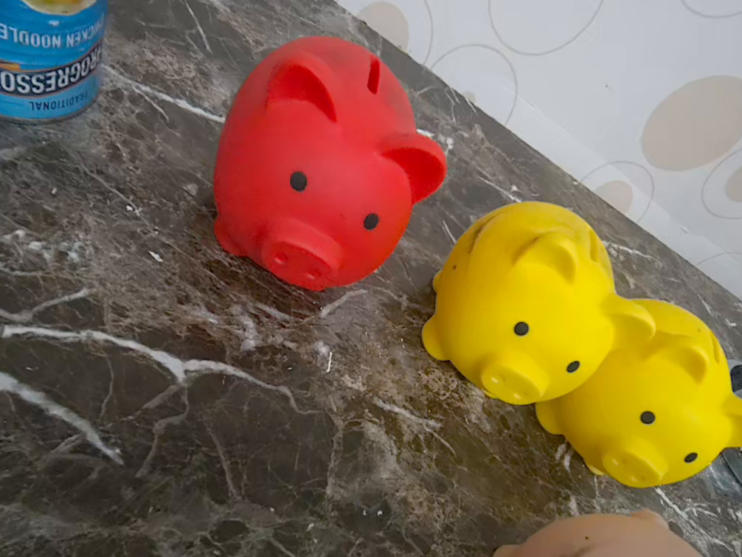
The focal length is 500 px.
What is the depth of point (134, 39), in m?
0.304
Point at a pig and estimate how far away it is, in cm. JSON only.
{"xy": [530, 317], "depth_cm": 25.5}
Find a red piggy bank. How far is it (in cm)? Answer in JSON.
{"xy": [328, 164], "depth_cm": 20.7}
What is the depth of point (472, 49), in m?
0.503
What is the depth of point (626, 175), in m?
0.593
